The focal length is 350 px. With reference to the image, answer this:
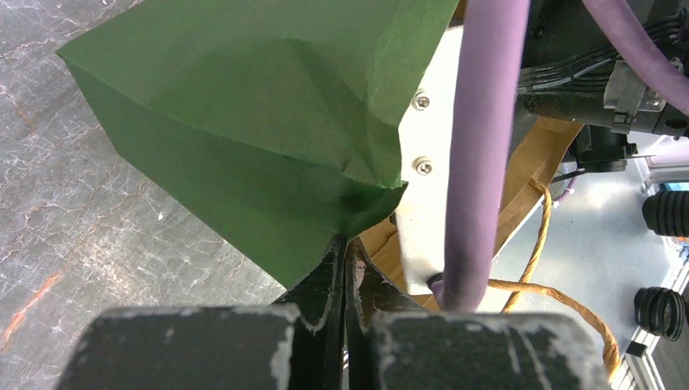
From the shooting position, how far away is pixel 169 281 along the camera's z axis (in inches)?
11.90

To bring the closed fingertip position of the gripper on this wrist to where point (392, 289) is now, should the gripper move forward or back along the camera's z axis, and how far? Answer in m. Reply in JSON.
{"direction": "back", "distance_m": 0.063}

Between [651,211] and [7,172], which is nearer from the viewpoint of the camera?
[7,172]

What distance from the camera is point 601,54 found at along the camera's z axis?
11.5 centimetres

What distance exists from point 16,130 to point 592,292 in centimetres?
78.9

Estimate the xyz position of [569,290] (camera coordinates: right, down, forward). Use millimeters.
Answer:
(365, 157, 578)

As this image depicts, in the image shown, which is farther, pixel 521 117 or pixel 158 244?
pixel 158 244

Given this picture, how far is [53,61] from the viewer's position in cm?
26.6

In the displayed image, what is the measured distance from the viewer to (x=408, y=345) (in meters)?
0.031

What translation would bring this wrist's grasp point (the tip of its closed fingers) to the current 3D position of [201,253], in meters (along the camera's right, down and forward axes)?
(-0.131, 0.033, 0.166)

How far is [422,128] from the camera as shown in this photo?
9.3cm

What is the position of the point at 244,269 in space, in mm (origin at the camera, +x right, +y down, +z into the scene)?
(-100, 69, 332)

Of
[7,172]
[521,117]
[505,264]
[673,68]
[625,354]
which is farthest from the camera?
[625,354]

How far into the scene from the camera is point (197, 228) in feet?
1.029

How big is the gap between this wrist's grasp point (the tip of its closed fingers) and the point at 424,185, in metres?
0.058

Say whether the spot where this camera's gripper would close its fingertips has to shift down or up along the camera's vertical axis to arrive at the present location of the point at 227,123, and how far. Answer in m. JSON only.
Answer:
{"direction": "up", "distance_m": 0.045}

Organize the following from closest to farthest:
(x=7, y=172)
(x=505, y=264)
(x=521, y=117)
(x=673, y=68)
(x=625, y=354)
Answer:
(x=673, y=68) < (x=521, y=117) < (x=7, y=172) < (x=505, y=264) < (x=625, y=354)

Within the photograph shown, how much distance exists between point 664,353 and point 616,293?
0.619 ft

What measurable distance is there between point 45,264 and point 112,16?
202mm

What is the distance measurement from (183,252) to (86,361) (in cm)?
30.5

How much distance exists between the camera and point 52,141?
0.869ft

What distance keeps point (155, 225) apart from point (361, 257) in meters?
0.251

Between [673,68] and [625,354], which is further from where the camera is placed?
[625,354]

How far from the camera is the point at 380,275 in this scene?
0.097 meters

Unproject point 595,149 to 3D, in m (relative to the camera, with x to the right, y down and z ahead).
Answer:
(0.298, -0.057, 0.424)

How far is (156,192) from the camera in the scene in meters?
0.298

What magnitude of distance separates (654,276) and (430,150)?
2.923 feet
